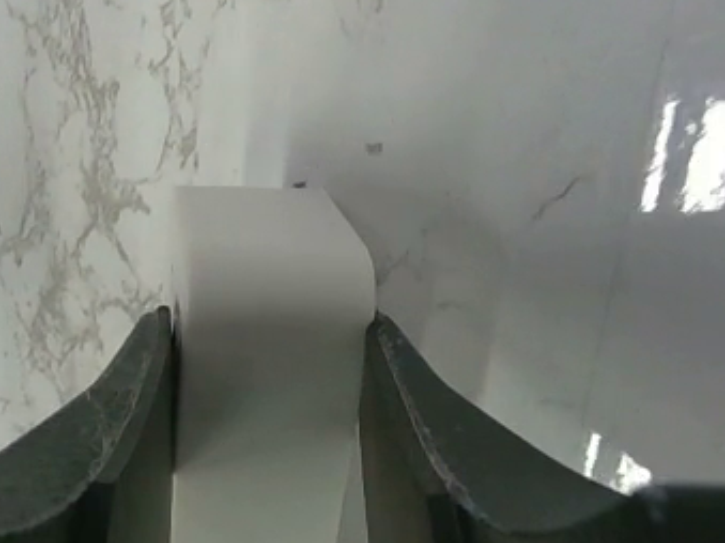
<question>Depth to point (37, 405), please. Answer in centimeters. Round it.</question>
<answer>around 29 centimeters</answer>
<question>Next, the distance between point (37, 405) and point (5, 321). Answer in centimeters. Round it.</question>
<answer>around 3 centimeters</answer>
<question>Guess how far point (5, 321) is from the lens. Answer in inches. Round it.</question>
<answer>around 12 inches</answer>
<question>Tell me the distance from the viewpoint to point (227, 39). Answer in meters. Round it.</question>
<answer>around 0.19 meters</answer>
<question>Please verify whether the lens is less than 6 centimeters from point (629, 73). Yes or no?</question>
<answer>no</answer>
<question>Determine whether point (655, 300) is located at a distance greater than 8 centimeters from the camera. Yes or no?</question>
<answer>yes</answer>
